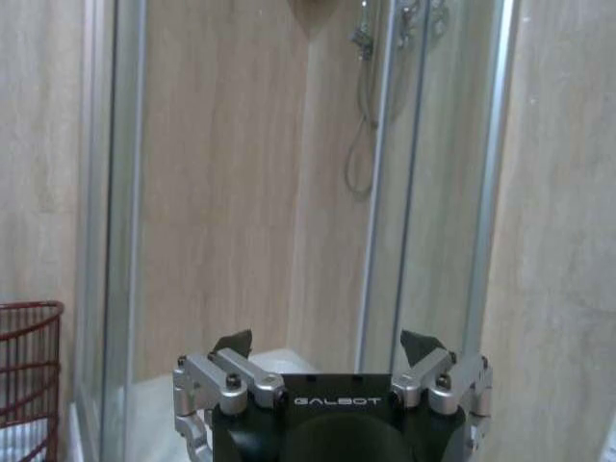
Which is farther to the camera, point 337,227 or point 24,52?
point 337,227

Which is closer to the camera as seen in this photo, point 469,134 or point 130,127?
point 130,127

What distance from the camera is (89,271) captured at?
962 mm

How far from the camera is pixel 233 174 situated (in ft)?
4.211

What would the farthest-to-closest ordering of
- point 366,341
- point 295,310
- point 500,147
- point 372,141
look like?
point 295,310, point 372,141, point 500,147, point 366,341

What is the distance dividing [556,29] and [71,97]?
1334 millimetres

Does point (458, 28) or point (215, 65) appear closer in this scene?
point (458, 28)

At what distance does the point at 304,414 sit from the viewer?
122 millimetres

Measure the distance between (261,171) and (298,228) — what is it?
252mm

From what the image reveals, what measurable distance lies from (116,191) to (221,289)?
66.1 cm

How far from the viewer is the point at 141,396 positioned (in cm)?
103.6

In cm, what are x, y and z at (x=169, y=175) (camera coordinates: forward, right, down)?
(112.5, -51.4, -15.6)

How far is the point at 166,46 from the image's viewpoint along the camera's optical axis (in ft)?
3.559

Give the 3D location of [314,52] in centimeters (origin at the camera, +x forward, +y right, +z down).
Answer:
(143.5, 0.6, -62.0)

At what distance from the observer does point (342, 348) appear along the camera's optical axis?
1.210m

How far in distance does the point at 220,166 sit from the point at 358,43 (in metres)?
0.632

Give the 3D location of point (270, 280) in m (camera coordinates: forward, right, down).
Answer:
(1.437, -0.191, 0.160)

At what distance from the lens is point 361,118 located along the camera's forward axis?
3.937ft

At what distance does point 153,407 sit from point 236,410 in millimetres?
1118

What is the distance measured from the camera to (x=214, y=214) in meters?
1.246

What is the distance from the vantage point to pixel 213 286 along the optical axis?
1267mm

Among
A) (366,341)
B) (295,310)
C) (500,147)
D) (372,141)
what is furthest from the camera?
(295,310)

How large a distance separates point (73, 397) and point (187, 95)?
2.692ft
